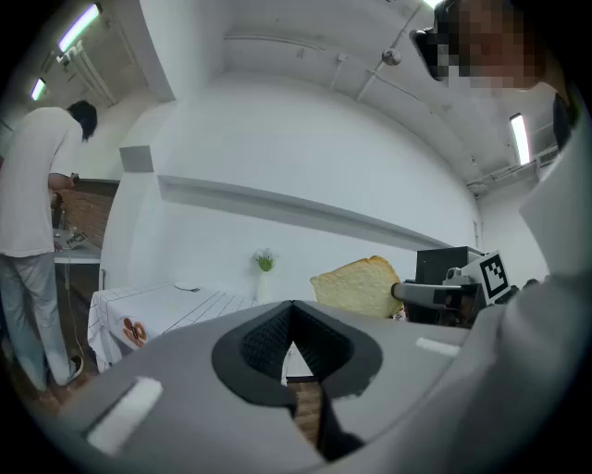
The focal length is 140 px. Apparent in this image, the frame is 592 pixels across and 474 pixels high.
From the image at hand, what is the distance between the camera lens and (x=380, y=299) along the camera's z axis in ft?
0.621

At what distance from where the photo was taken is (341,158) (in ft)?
3.412

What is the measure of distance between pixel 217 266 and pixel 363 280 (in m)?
0.977

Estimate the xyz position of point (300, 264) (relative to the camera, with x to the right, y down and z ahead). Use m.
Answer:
(0.033, 0.220, 1.019)

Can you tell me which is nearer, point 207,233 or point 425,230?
point 207,233

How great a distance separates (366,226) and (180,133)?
183.9 centimetres

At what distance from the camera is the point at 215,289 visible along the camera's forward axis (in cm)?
87.7

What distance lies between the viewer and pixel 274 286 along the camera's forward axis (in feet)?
3.146

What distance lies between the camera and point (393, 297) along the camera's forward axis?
18.3cm

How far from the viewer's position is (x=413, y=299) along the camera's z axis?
0.488 feet

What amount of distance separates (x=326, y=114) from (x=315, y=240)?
49.33 inches

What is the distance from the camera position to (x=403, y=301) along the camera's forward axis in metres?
0.167

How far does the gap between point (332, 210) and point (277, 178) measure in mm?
476

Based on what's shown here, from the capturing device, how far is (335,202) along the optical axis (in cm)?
96.1

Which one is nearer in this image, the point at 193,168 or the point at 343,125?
the point at 193,168

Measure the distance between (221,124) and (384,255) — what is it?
1851 mm

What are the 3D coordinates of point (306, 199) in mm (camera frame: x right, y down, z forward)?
(75, -242, 932)

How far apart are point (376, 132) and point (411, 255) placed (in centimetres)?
138.8

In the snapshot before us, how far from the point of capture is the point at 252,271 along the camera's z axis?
0.948 m

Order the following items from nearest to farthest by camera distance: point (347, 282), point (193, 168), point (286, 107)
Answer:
point (347, 282) < point (193, 168) < point (286, 107)

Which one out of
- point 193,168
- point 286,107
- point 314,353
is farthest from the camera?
point 286,107

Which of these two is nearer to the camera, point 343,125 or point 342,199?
point 342,199

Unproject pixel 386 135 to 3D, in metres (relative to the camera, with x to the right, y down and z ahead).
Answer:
(1.037, -1.138, 1.230)
